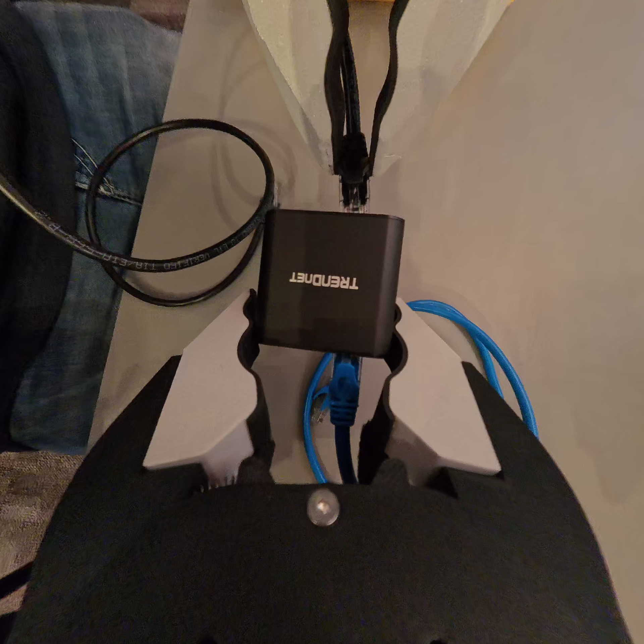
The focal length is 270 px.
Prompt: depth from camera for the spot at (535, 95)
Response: Approx. 253 mm

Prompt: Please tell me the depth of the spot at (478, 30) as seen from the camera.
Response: Approx. 66 mm

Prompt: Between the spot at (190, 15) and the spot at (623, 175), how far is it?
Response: Approx. 443 mm

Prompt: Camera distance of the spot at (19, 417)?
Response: Approx. 225 mm

